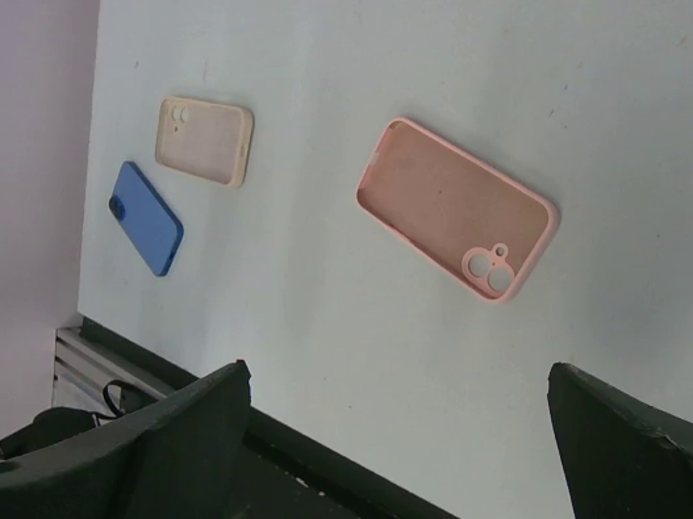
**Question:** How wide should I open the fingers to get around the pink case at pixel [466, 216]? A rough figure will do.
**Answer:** approximately 74 mm

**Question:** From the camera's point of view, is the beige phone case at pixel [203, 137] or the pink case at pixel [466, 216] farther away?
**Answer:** the beige phone case

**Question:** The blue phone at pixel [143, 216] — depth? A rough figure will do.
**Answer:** approximately 587 mm

